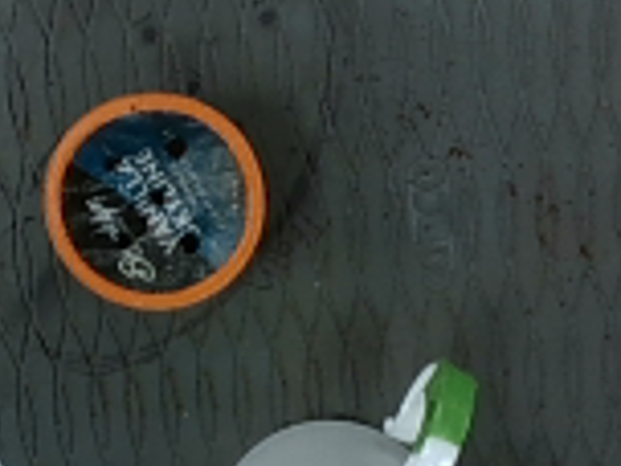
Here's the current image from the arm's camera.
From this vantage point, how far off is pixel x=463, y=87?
That's 329 mm.
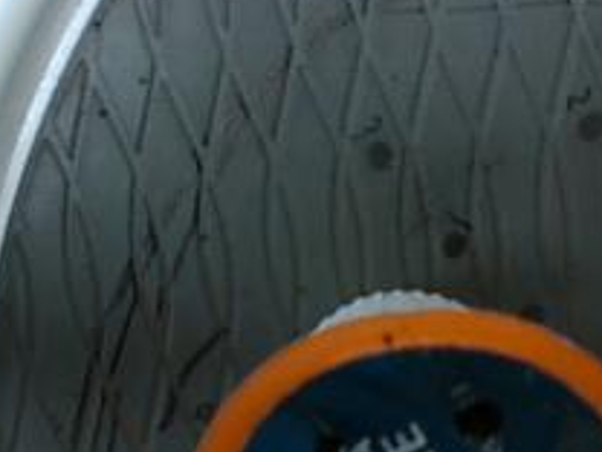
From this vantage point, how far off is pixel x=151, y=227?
That's 132 mm.
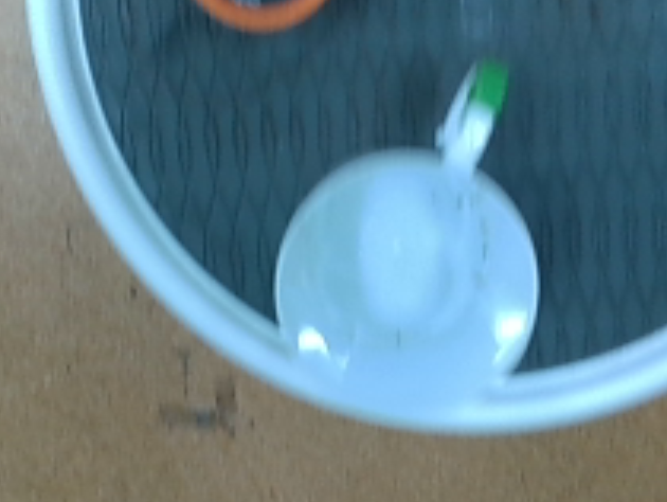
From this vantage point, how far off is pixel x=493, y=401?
That's 352 mm.
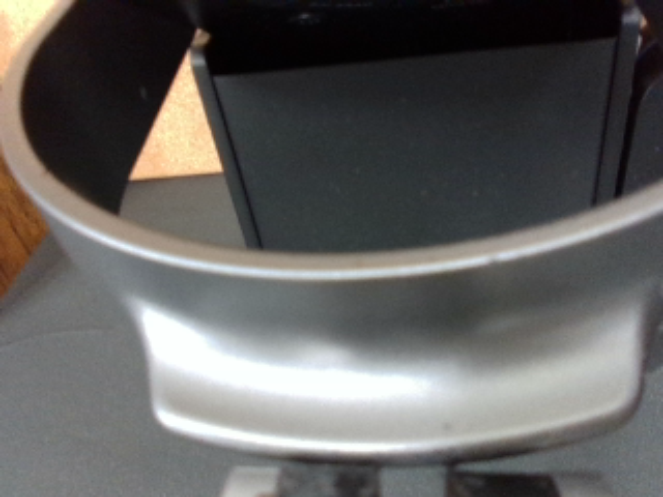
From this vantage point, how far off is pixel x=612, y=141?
That's 183 mm.
